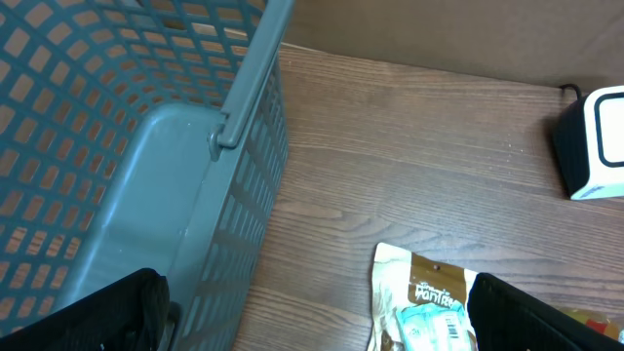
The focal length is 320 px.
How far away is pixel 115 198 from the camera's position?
0.441 m

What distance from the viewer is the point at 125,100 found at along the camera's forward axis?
0.421 metres

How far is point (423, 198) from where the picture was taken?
1.415 ft

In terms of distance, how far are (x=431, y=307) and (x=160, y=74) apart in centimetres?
44.2

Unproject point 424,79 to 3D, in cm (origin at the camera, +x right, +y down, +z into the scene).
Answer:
(17.4, -15.2, 49.2)

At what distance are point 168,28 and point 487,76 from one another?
0.447 metres

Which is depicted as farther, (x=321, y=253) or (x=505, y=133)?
(x=505, y=133)

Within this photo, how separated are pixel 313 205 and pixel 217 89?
0.664 ft

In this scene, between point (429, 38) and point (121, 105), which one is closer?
point (121, 105)

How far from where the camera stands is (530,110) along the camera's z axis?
1.503 ft

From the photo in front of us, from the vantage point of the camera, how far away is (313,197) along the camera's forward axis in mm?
446

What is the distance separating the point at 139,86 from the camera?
427mm

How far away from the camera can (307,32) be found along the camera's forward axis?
502 mm

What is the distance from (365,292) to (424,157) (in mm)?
204

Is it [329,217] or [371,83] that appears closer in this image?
[329,217]

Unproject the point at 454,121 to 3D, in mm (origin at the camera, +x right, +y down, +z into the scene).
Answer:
(209, -81, 464)

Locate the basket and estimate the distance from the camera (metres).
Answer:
[244,107], 0.172 metres

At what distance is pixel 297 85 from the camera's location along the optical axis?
0.510 meters
